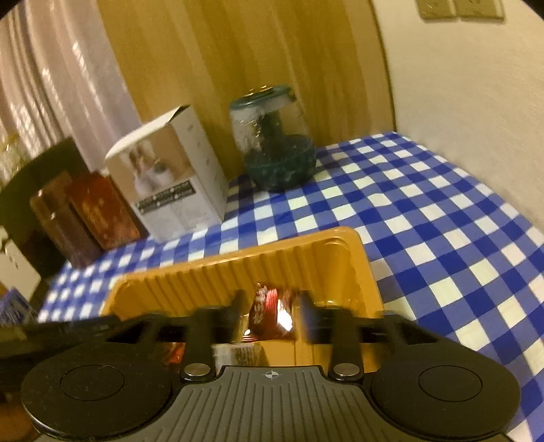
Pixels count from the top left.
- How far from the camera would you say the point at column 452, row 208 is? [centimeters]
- 27.2 cm
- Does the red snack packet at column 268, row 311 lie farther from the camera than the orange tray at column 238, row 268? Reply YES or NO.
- NO
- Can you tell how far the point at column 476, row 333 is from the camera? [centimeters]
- 15.5 cm
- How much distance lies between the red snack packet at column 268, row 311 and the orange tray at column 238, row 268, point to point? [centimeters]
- 10.3 cm
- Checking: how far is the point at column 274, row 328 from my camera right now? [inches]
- 5.1 in
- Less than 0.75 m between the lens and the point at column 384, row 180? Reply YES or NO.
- YES
